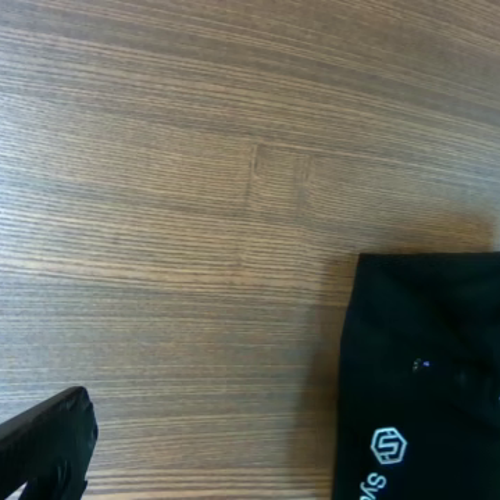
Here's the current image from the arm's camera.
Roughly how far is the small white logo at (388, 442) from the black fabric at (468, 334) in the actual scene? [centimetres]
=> about 9.6cm
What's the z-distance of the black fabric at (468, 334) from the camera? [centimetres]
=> about 32.8cm
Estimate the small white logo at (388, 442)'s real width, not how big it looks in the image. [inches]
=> about 1.0in
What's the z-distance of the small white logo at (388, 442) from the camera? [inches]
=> about 12.3in
